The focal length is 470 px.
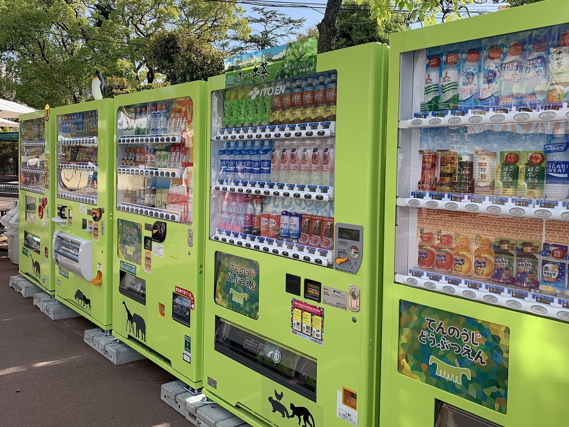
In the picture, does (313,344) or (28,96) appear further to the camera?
(28,96)

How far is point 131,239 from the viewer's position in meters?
4.34

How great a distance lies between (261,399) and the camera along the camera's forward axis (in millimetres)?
2934

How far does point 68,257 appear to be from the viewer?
203 inches

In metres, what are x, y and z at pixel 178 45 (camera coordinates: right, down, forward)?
(-3.55, -5.62, 15.74)

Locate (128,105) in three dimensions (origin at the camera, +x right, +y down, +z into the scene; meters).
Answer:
(-1.43, -0.99, 4.29)

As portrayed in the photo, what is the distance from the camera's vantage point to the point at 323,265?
8.31 feet

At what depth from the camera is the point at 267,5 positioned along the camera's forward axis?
29.2 meters

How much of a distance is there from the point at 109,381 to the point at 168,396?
685 millimetres

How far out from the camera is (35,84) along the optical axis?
63.4ft

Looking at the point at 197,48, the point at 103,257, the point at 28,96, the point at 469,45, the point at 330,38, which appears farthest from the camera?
the point at 28,96

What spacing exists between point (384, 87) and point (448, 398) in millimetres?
1469

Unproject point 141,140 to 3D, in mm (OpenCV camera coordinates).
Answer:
(-1234, -626, 4051)

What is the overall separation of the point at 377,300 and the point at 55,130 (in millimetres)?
4908

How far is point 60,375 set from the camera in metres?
4.02

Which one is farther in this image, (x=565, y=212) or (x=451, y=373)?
(x=451, y=373)

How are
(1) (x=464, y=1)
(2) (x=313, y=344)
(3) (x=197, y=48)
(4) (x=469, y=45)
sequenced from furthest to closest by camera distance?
(3) (x=197, y=48) > (1) (x=464, y=1) > (2) (x=313, y=344) > (4) (x=469, y=45)

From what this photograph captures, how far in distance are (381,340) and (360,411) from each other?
1.22 feet

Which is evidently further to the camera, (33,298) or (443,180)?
(33,298)

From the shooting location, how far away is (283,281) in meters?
2.76

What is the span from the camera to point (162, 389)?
3613 mm

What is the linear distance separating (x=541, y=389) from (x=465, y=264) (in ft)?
1.91

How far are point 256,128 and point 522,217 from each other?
5.45 feet
